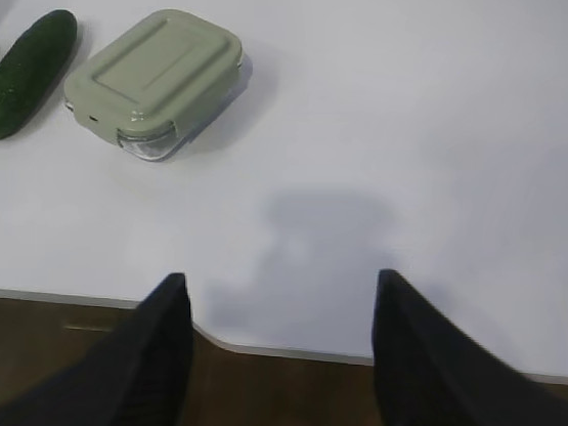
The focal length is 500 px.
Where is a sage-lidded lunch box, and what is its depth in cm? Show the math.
Location: (156, 85)
Edge pixels: (97, 135), (218, 27)
Apparent size = sqrt((218 - 97)**2 + (135 - 27)**2) = 162 px
Physical size ~ 13.4 cm
Distance from the camera = focal length * physical size / apparent size = 500 * 13.4 / 162 = 41.4 cm
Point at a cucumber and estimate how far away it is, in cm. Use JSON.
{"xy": [8, 96], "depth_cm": 41.4}
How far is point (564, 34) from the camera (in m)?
0.524
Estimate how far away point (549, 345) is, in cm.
33.5
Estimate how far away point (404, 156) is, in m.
0.431
